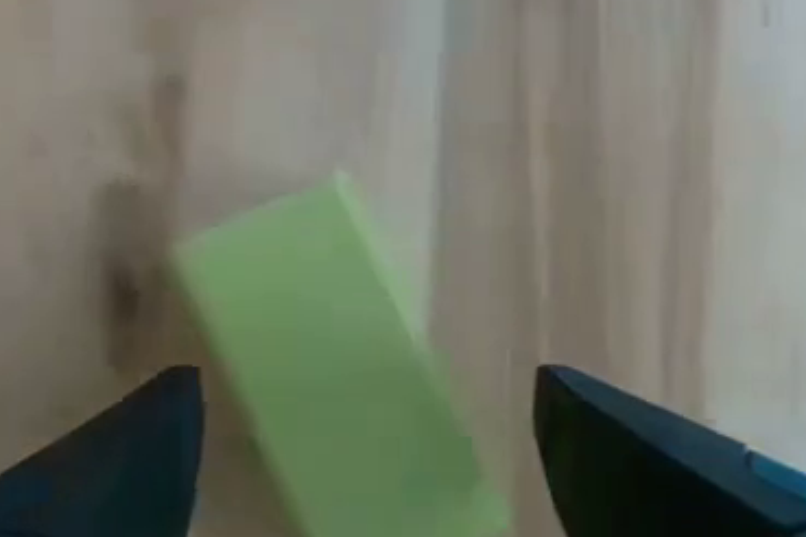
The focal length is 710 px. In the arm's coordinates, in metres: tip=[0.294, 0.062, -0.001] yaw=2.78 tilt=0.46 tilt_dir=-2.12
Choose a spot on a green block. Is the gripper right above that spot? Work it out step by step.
Green block: at (337, 385)
Spot straight below the gripper: (379, 393)
Gap right in the image ≈ -0.007 m
Gap up in the image ≈ 0.001 m
Image right, in the arm's axes = (cos(yaw), sin(yaw)) = (cos(2.78), sin(2.78)) = (-0.935, 0.354)
Image up, in the arm's axes = (-sin(yaw), cos(yaw)) = (-0.354, -0.935)
Move = gap right × image right + gap up × image up = -0.007 × (-0.935, 0.354) + 0.001 × (-0.354, -0.935) = (0.006, -0.003) m
Target = tip + move = (0.294, 0.062) + (0.006, -0.003) = (0.300, 0.059) m
Distance to move = √(0.006² + (-0.003)²) = 0.007 m
Lined up (within 0.02 m)? 0.007 < 0.02, so yes
